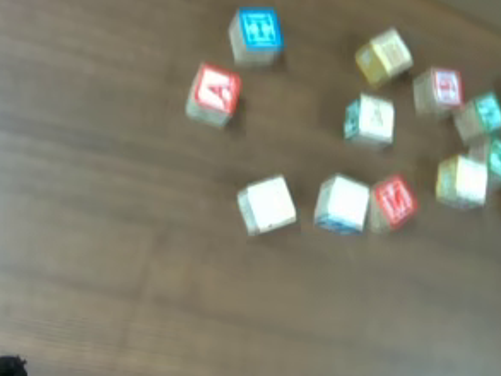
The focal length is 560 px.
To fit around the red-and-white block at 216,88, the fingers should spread 3.2 centimetres.
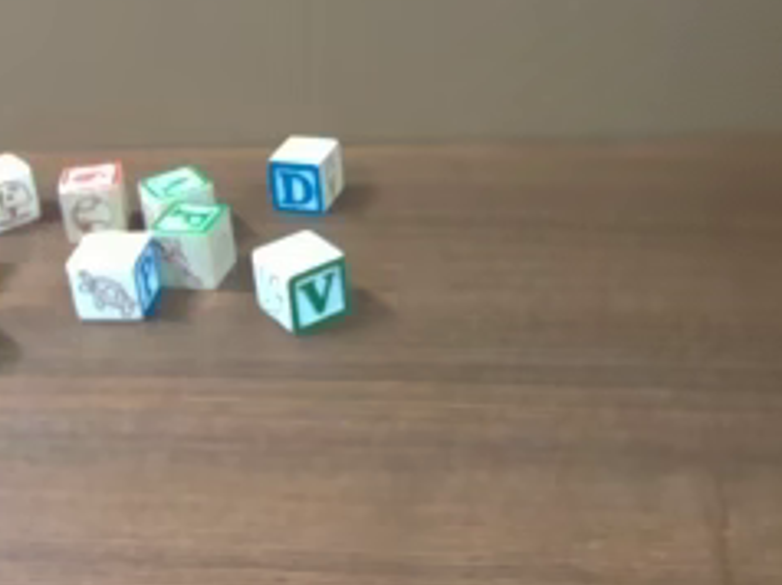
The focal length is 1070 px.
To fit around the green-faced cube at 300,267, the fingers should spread 4.0 centimetres.
